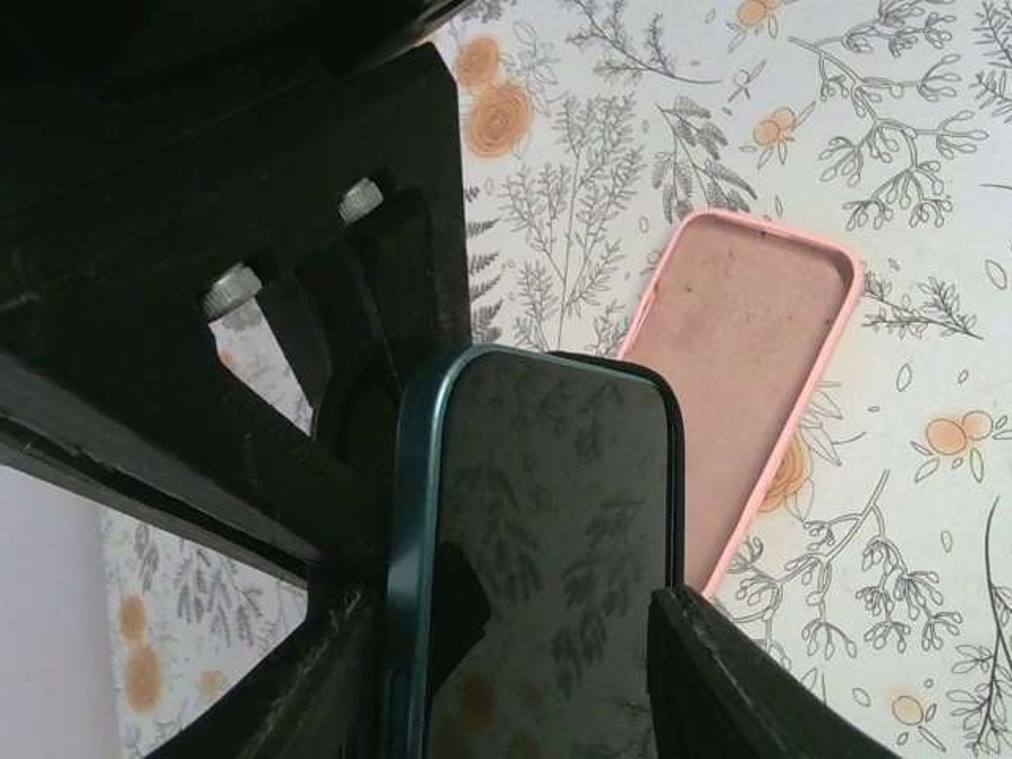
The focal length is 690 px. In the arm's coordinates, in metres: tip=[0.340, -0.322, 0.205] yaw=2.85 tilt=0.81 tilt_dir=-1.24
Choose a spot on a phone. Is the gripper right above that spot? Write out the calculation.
Phone: at (538, 541)
Where the gripper would land: (552, 615)
Gap right in the image ≈ 0.000 m
Gap up in the image ≈ 0.010 m
Image right, in the arm's axes = (cos(yaw), sin(yaw)) = (cos(2.85), sin(2.85)) = (-0.958, 0.287)
Image up, in the arm's axes = (-sin(yaw), cos(yaw)) = (-0.287, -0.958)
Move = gap right × image right + gap up × image up = 0.000 × (-0.958, 0.287) + 0.010 × (-0.287, -0.958) = (-0.003, -0.010) m
Goal = tip + move = (0.340, -0.322) + (-0.003, -0.010) = (0.337, -0.332) m
Length of the move = √((-0.003)² + (-0.010)²) = 0.010 m
Lined up (within 0.02 m)? 0.010 < 0.02, so yes
